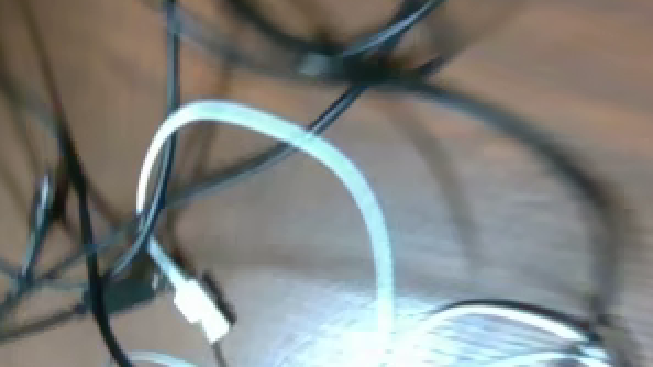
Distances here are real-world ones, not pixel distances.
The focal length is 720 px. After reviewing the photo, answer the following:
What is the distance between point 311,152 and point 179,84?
0.218 ft

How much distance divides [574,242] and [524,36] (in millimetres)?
73

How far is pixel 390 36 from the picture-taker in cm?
26.7

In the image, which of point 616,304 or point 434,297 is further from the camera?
point 434,297

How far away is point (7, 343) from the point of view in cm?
35.9

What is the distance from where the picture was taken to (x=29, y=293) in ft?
1.146

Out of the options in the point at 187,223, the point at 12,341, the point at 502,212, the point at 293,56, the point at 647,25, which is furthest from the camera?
the point at 12,341

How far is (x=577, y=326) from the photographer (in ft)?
0.813

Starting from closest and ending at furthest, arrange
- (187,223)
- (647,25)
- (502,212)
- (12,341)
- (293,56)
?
(647,25) < (502,212) < (293,56) < (187,223) < (12,341)

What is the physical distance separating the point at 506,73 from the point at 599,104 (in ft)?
0.108

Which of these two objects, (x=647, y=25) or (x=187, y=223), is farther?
(x=187, y=223)

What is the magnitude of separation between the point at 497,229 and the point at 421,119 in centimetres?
4.9

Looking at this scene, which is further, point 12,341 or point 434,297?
point 12,341

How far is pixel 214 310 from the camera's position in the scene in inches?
12.05

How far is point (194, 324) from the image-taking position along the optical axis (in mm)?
313

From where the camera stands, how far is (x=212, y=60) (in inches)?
11.71

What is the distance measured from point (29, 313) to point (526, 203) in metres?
0.246

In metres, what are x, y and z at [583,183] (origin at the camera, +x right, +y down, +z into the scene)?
(0.088, 0.000, 0.244)

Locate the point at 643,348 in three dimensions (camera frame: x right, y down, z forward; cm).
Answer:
(10.9, 5.7, 24.0)

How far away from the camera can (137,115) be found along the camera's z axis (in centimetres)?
31.4

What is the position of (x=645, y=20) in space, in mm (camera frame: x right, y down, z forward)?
(103, -52, 233)

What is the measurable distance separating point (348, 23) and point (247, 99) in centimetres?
5.2

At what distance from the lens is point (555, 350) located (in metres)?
0.251
